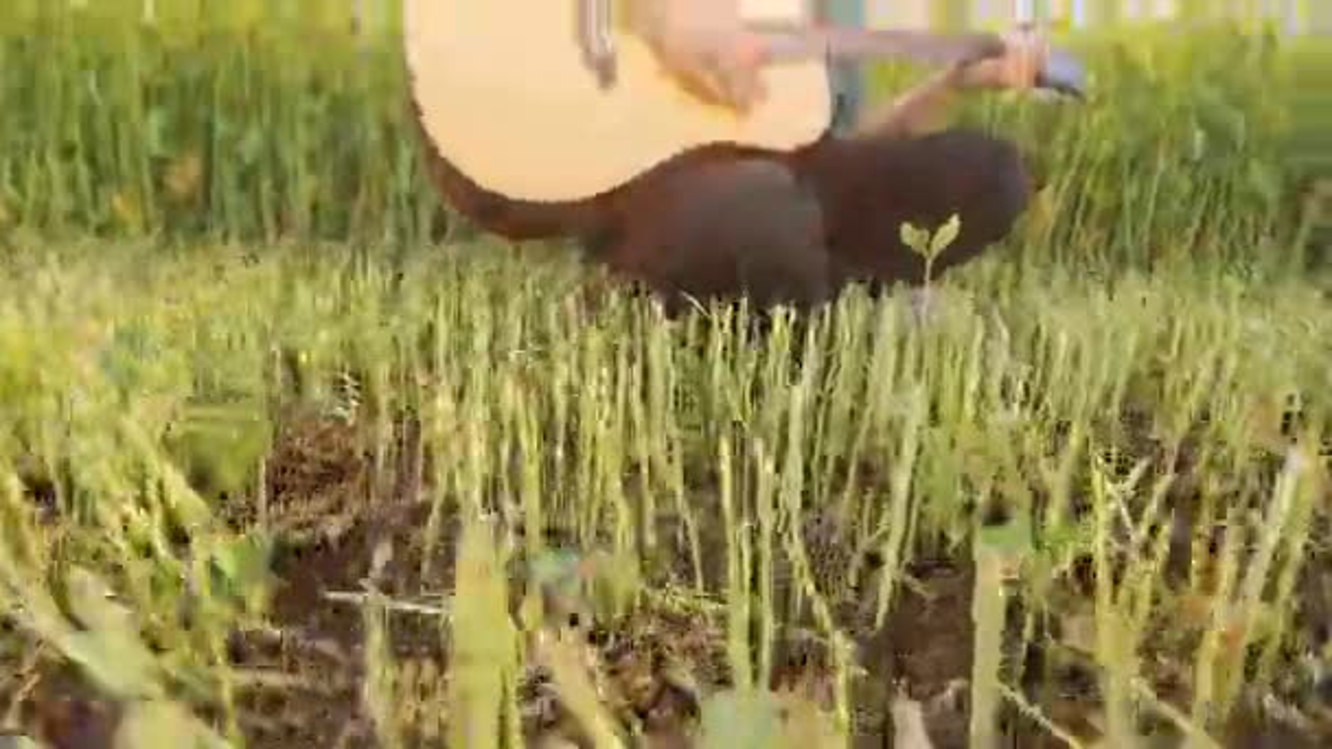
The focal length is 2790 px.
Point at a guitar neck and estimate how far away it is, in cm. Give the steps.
Pixel: (877, 44)
Endpoints: (752, 27), (1002, 49)
Size in the image = √((1002 - 752)² + (49 - 27)²) = 251 px
Actual size ≈ 33.0 cm
Distance = focal length × actual size / size in the image = 2790 × 33.0 / 251 = 366.8 cm
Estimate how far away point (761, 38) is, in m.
3.637
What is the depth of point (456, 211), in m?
3.968
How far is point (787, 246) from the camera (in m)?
3.793
